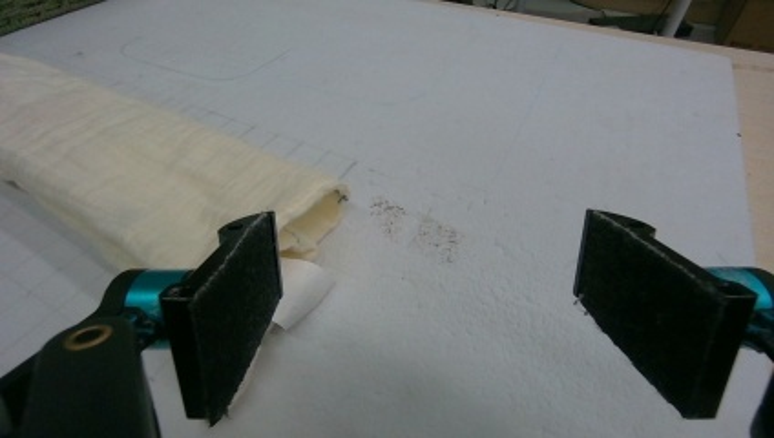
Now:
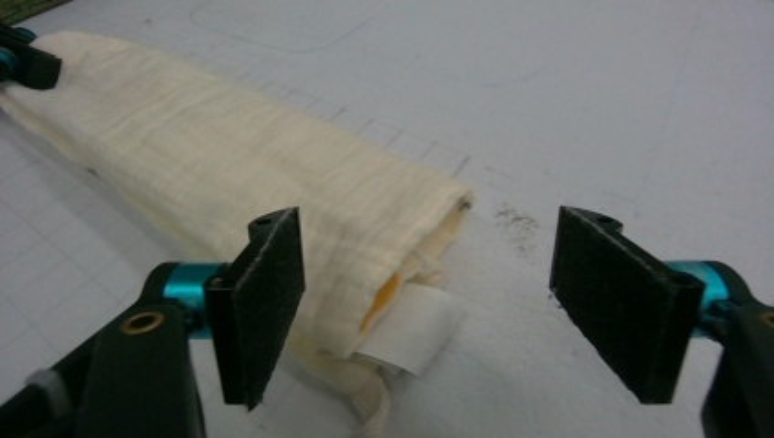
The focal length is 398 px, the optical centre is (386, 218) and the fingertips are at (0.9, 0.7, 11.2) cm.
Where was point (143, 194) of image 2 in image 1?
[61, 200]
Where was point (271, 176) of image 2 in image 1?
[182, 188]
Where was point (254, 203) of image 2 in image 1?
[167, 211]
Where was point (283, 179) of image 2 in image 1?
[193, 191]
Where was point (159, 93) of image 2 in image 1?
[80, 113]
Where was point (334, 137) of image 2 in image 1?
[236, 150]
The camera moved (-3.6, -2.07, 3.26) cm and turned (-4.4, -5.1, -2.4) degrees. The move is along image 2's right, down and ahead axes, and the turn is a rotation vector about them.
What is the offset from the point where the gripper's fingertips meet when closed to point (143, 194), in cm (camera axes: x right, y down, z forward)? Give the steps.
Same point in image 1: (61, 200)
Lens distortion: small
Without the rotation = (61, 200) rotated by (4.4, 5.1, 2.4) degrees = (116, 159)
Parallax in y = 159 - 194 = -35 px
Pixels from centre = 159 - 218 = -59 px
Depth = (focal length * move down - pixels from centre * move ahead) / parallax = (398 * (-2.07) - (-59) * 3.26) / (-35) = (-823.86 - (-192.34)) / (-35) = -631.52 / (-35) = 18.0 cm
Right of the camera = (x - centre x) * depth / focal length = (143 - 386) * 18.0 / 398 = -11.0 cm
Down from the camera = (y - centre y) * depth / focal length = (194 - 218) * 18.0 / 398 = -1.1 cm
Offset = (right, down, depth) - fingertips = (-11.0, -1.1, 18.0) - (0.9, 0.7, 11.2) = (-11.9, -1.8, 6.8) cm
If I closed now, would that point be between the fingertips? no
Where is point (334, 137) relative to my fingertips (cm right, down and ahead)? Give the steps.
Same point in image 1: (236, 150)
Lens distortion: small
Without the rotation = (236, 150) rotated by (4.4, 5.1, 2.4) degrees = (277, 115)
Parallax in x = 277 - 334 = -57 px
Pixels from centre = 277 - 386 = -109 px
Depth = (focal length * move right - pixels from centre * move ahead) / parallax = (398 * (-3.6) - (-109) * 3.26) / (-57) = (-1432.8 - (-355.34)) / (-57) = -1077.46 / (-57) = 18.9 cm
Right of the camera = (x - centre x) * depth / focal length = (334 - 386) * 18.9 / 398 = -2.5 cm
Down from the camera = (y - centre y) * depth / focal length = (137 - 218) * 18.9 / 398 = -3.8 cm
Offset = (right, down, depth) - fingertips = (-2.5, -3.8, 18.9) - (0.9, 0.7, 11.2) = (-3.4, -4.5, 7.7) cm
If I closed now, would that point be between the fingertips? no
